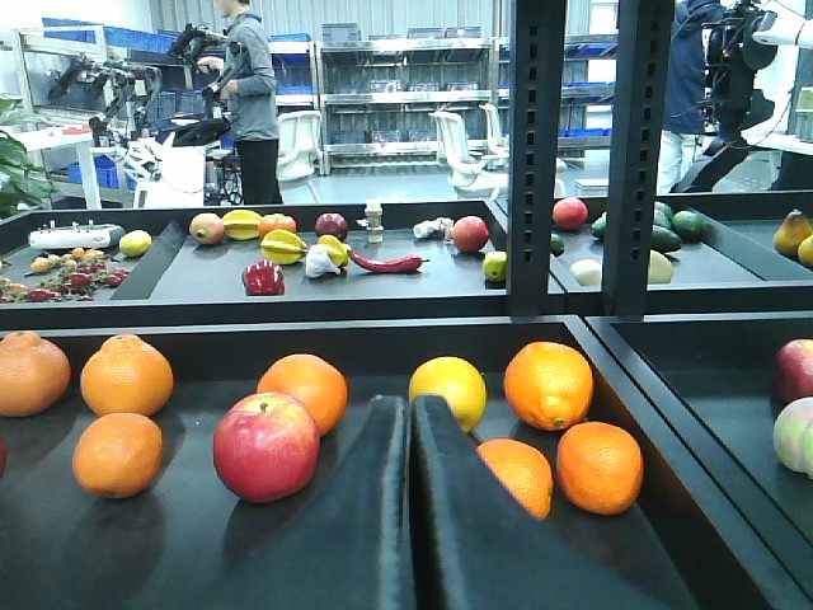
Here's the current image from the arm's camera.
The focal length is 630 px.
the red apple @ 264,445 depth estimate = 0.55 metres
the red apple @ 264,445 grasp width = 0.09 metres
